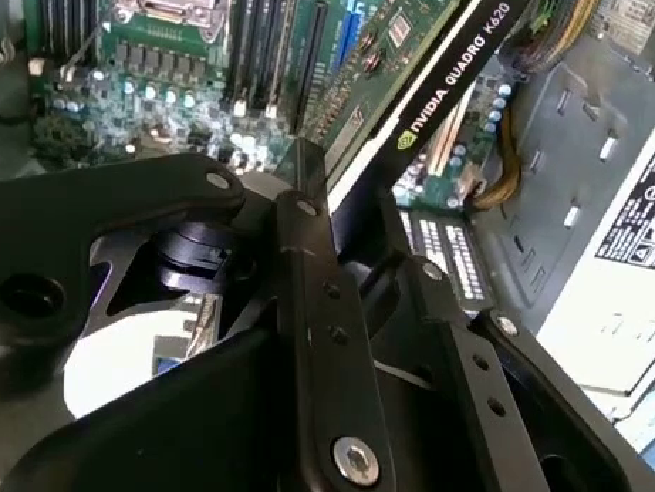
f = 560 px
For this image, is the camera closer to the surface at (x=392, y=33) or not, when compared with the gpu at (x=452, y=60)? nope
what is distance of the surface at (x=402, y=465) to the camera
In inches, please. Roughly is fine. ~3 inches
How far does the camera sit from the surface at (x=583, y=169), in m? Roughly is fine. ~0.28 metres
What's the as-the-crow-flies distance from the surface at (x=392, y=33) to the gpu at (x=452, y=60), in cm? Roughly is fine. ~3 centimetres
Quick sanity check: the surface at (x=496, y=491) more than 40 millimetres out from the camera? yep
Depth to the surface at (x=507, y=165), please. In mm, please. ~350 millimetres
